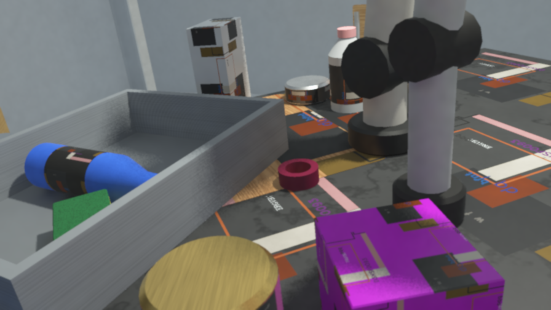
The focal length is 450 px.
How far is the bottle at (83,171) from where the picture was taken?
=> about 53 centimeters
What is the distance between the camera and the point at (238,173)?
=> about 54 centimeters
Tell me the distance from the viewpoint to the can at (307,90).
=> about 81 centimeters
